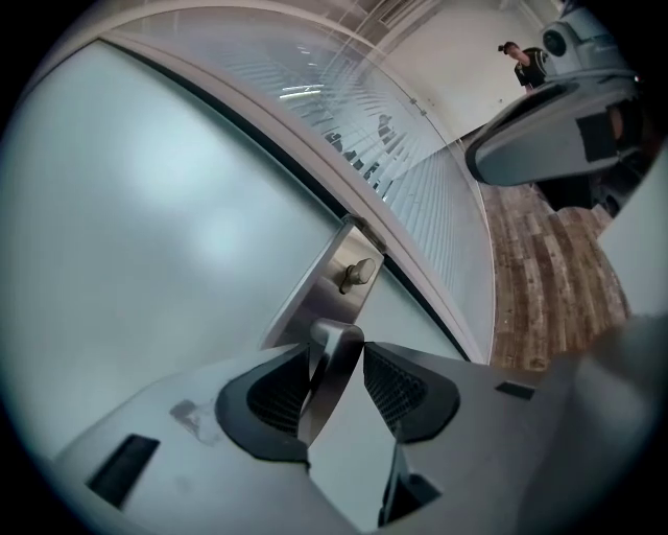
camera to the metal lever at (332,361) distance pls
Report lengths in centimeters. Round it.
Roughly 9 centimeters
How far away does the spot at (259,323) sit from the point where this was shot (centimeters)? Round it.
Roughly 13 centimeters
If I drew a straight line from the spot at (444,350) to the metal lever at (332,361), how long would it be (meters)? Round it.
Roughly 0.37 meters
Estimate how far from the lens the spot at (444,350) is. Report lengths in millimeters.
Roughly 310 millimeters
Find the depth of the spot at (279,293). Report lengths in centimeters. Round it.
Roughly 15 centimeters
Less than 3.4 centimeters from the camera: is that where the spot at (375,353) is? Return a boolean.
False
